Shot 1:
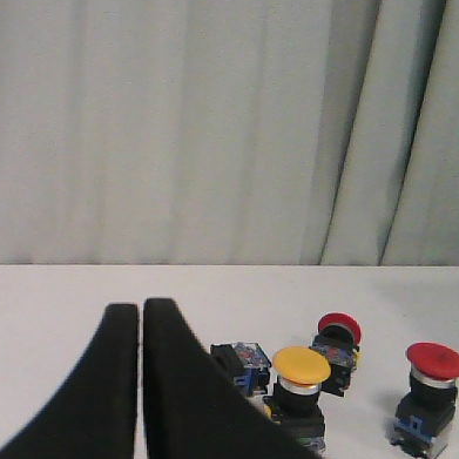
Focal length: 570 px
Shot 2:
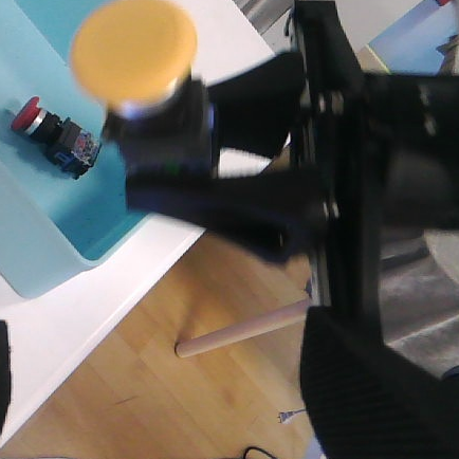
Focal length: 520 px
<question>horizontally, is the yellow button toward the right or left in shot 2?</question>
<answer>Left.</answer>
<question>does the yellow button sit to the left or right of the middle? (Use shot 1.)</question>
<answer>Right.</answer>
